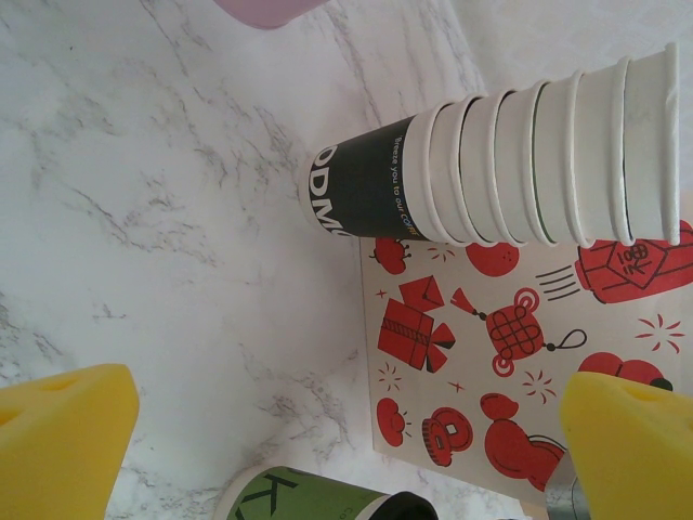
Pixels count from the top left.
farther item, point <684, 303> vs the stacked cups at <541, 152> ... point <684, 303>
point <492, 156> distance from lens ... 20.3 cm
greater camera distance (point <173, 302>, point <478, 438>) ... point <478, 438>
viewer distance to point <532, 196> ... 19.4 cm
d(the stacked cups at <541, 152>, point <532, 196>) ... 2.0 cm
